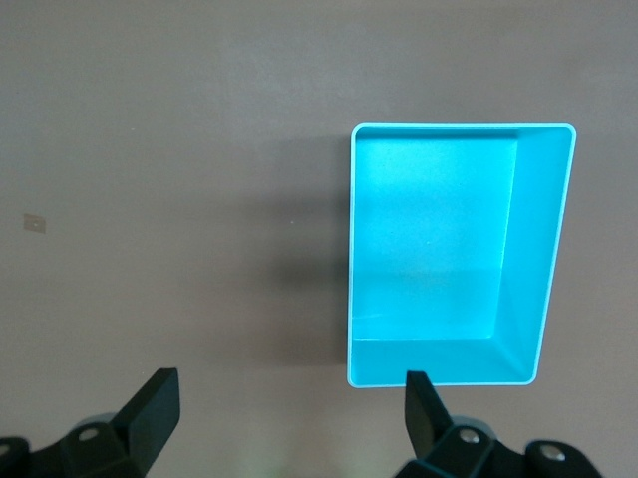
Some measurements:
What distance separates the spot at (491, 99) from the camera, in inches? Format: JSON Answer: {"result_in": 19.4}
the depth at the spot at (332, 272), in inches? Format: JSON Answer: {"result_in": 21.7}
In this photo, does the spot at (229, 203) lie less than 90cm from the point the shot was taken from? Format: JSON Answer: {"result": true}
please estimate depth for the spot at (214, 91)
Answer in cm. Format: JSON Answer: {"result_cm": 48.4}
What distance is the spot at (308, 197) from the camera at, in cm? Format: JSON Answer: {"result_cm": 52.2}
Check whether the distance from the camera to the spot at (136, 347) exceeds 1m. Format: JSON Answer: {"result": false}
